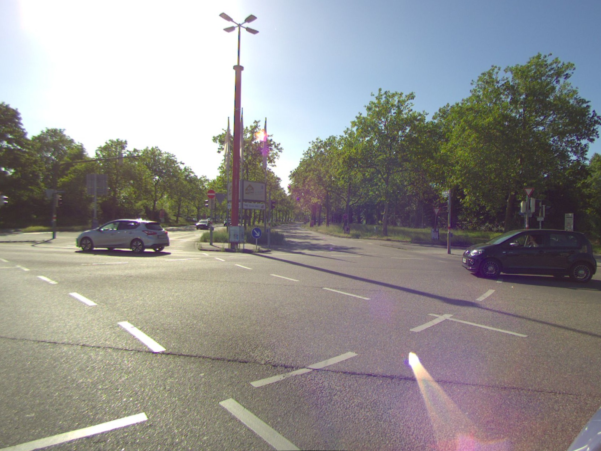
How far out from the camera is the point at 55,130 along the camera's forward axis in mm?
65182

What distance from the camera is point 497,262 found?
35.1ft

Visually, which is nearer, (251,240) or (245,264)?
(245,264)

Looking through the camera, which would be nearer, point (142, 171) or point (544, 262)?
point (544, 262)

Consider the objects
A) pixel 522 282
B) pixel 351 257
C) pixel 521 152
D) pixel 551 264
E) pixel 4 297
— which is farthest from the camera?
pixel 521 152

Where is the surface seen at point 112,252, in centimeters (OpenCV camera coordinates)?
(-847, 116, 1721)

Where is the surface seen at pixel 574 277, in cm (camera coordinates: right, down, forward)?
(820, 150, 1084)

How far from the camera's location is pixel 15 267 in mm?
11164

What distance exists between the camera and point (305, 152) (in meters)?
69.1

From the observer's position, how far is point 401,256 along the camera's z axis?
55.2 ft

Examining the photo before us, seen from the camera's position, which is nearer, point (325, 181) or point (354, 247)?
point (354, 247)

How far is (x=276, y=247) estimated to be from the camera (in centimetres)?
2251

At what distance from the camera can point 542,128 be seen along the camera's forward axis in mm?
39540

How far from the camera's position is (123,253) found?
1629 centimetres

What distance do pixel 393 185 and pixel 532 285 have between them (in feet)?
92.8

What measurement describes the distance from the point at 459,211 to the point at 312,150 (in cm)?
2812

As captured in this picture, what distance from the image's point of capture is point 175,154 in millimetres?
67170

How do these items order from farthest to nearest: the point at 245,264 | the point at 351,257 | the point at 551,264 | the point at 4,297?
the point at 351,257 > the point at 245,264 > the point at 551,264 > the point at 4,297

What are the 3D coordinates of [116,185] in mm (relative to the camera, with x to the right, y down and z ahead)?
(-25449, -5358, 52613)

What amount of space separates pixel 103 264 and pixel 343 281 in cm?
788

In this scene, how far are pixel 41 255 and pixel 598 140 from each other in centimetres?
4196

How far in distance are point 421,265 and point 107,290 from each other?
1010 cm

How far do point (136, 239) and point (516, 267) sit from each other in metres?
15.5
